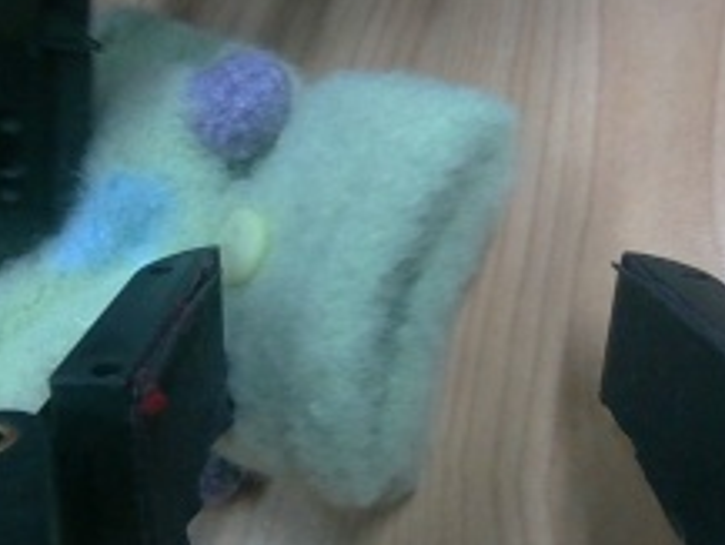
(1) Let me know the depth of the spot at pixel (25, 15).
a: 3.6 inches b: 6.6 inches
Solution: a
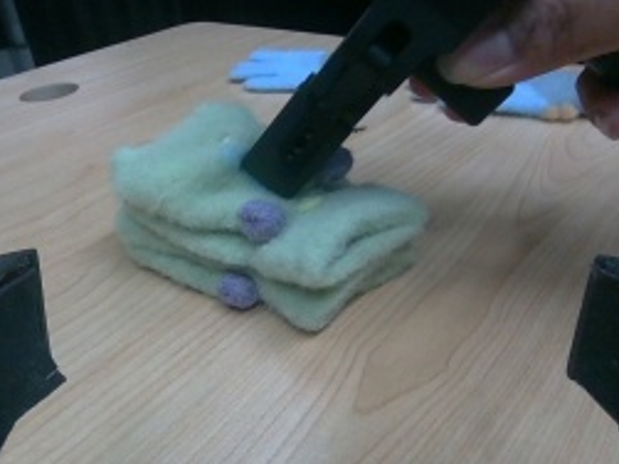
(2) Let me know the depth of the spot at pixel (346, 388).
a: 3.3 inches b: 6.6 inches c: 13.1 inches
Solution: b
